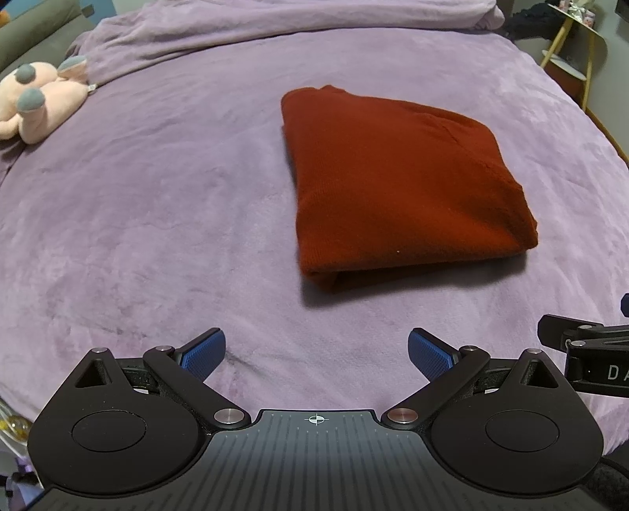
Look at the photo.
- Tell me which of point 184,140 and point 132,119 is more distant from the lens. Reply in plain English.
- Point 132,119 lies farther out.
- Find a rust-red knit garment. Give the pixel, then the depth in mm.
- 396,185, 229 mm
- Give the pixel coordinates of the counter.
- I can't spot any counter.
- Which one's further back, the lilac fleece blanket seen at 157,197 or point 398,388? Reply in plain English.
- The lilac fleece blanket seen at 157,197 is deeper.
